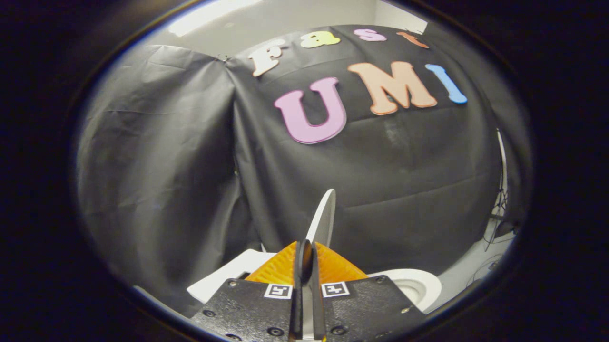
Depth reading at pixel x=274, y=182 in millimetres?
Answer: about 592 millimeters
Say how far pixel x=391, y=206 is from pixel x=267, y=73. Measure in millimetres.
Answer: about 968 millimeters
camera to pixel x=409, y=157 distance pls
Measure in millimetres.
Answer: about 460 millimeters
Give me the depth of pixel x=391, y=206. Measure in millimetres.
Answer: about 492 millimeters
